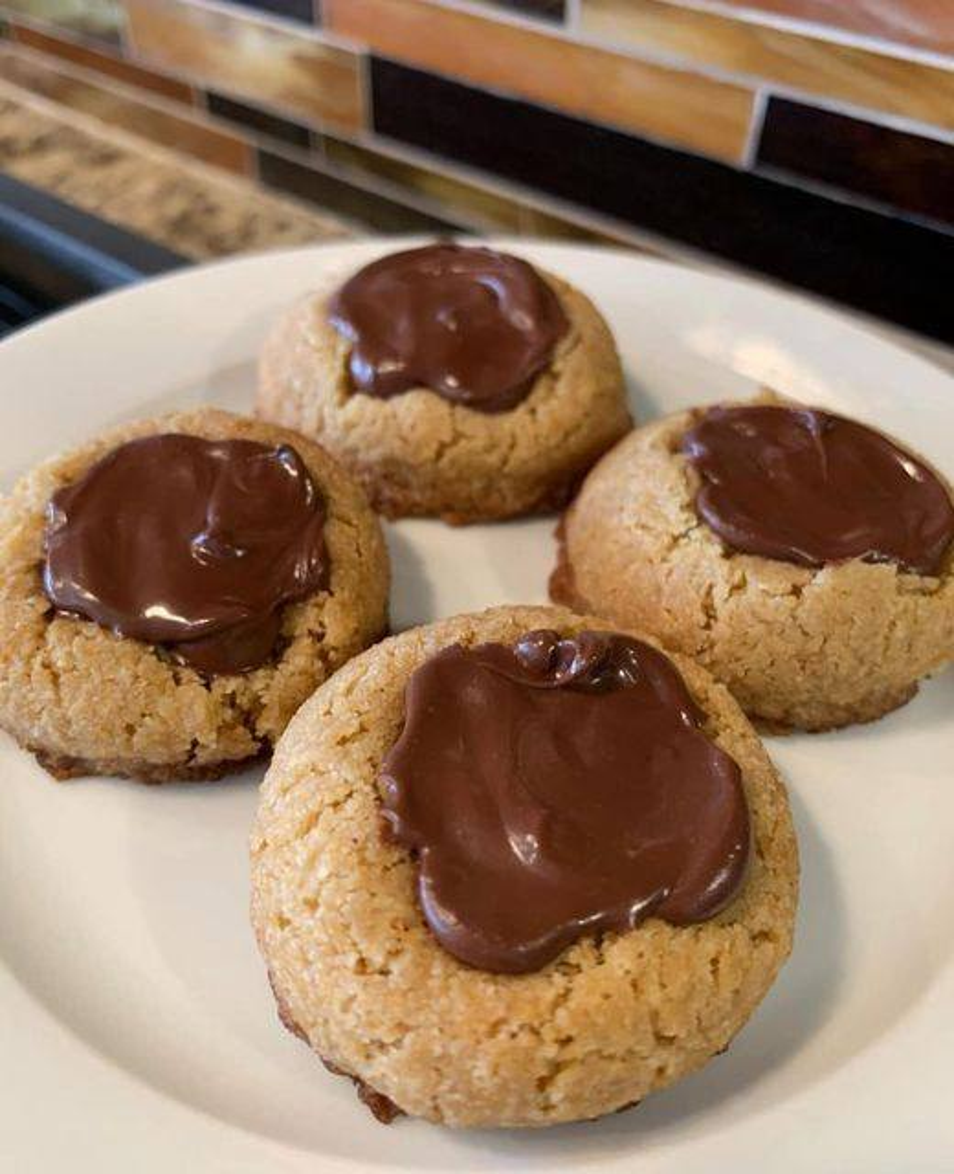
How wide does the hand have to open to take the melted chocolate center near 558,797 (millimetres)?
approximately 34 millimetres
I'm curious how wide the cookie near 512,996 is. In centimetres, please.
approximately 4.9 centimetres
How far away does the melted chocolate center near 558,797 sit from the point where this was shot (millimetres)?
approximately 153 millimetres
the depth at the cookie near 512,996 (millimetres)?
approximately 146 millimetres
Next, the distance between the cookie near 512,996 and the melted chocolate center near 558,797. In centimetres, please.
approximately 1.9 centimetres
